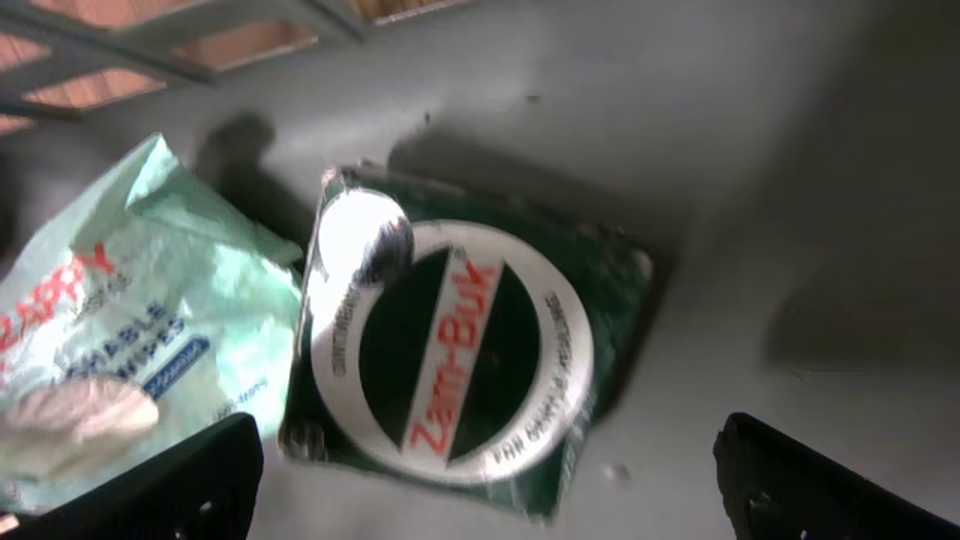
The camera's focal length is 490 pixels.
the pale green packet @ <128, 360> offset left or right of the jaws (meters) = left 0.077
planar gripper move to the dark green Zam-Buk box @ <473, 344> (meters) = left 0.001, up 0.017
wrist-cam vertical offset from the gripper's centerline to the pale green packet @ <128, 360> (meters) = up 0.008
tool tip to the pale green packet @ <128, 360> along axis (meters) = 0.015
